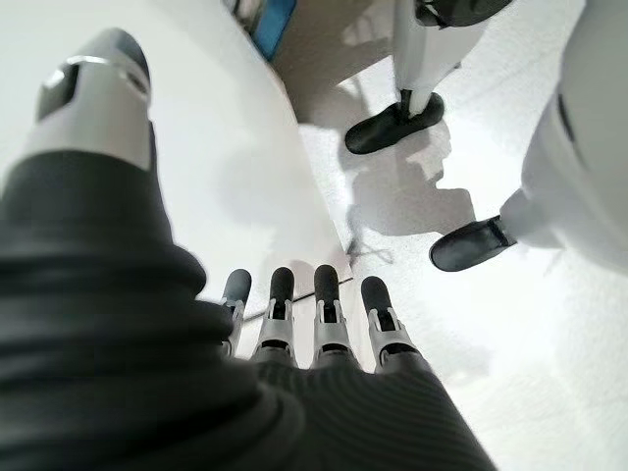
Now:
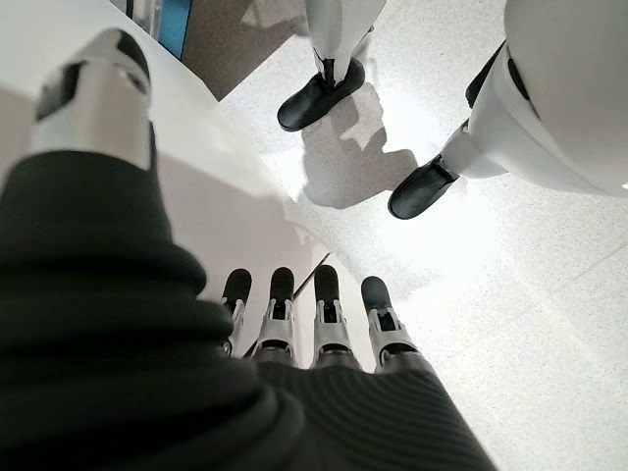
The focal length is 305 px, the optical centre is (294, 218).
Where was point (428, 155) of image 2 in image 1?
[489, 211]
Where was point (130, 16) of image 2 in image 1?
[235, 13]
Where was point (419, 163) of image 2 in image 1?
[477, 217]
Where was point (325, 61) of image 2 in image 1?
[402, 91]
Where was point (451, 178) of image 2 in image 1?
[507, 242]
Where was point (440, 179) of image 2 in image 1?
[493, 239]
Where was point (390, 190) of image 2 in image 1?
[436, 236]
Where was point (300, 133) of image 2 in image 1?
[362, 158]
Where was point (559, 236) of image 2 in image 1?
[619, 345]
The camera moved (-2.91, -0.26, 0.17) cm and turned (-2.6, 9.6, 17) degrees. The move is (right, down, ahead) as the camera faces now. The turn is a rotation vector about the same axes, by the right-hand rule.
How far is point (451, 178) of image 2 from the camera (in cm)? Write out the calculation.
Match in image 1: (507, 242)
Lens distortion: too large to triangulate
Depth ≈ 52.4 cm
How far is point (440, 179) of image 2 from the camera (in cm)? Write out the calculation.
Match in image 1: (493, 239)
Lens distortion: small
Corrected for the turn = (493, 239) rotated by (2.6, -9.6, -17) degrees = (423, 177)
Parallax in x = 423 − 440 = -17 px
Pixels from centre = 423 − 294 = 129 px
Depth = (focal length × move right − pixels from centre × move ahead) ÷ parallax = (305 × (-2.91) − 129 × 0.17) ÷ (-17) = (-887.55 − 21.93) ÷ (-17) = -909.48 ÷ (-17) = 53.5 cm
